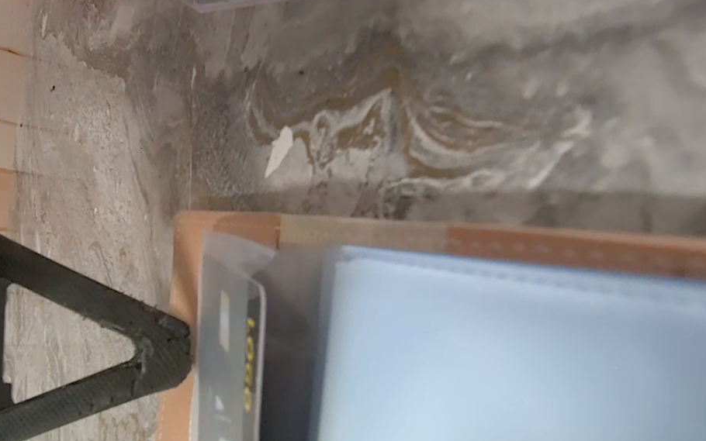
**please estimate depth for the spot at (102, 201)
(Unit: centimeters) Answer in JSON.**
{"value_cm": 24.1}

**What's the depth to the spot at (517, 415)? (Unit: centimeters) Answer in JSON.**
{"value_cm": 6.7}

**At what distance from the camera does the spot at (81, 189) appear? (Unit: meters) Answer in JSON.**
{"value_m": 0.272}

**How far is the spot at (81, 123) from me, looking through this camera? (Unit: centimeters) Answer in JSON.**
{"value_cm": 28.9}

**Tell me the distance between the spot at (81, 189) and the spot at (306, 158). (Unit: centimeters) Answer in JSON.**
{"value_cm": 20.4}

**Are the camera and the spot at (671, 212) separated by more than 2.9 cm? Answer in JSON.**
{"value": true}

